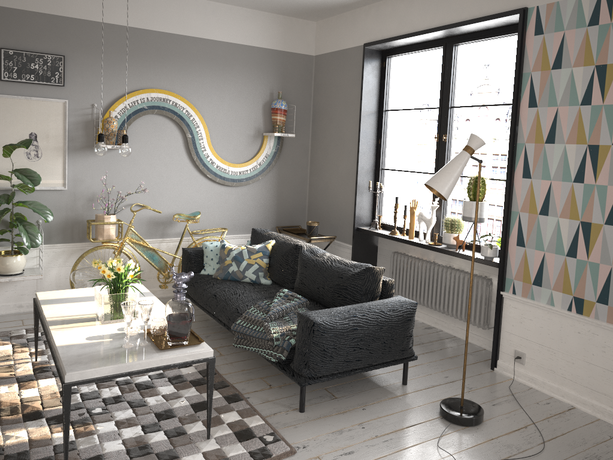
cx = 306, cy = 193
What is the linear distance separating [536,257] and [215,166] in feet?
10.6

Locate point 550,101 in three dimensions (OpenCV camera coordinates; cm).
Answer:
(164, -62, 357)

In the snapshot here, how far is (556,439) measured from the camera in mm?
2998

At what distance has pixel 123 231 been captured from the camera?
5121 millimetres

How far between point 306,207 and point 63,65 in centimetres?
294

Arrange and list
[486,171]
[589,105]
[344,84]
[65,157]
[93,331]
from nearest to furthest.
[93,331], [589,105], [65,157], [344,84], [486,171]

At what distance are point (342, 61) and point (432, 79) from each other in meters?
43.4

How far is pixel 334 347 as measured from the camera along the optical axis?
10.3 feet

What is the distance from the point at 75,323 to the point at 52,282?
2.05m

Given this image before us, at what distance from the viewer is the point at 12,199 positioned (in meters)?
4.23

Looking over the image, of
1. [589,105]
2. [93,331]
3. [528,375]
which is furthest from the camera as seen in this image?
[528,375]

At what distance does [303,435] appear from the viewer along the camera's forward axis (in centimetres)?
292

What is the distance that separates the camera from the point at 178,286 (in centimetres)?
277

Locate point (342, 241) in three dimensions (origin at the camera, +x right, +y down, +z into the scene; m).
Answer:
(0.38, 0.50, 5.61)

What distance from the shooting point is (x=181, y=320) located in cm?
275

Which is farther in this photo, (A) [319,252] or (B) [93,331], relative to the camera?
(A) [319,252]

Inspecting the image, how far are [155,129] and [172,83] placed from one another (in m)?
0.48

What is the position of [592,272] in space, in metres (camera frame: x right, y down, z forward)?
(1.80, 0.49, 3.33)

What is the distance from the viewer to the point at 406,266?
5132mm

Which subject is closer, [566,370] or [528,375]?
[566,370]

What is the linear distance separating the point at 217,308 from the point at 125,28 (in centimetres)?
276

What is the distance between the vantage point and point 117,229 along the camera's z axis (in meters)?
5.08

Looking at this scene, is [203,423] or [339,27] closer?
[203,423]
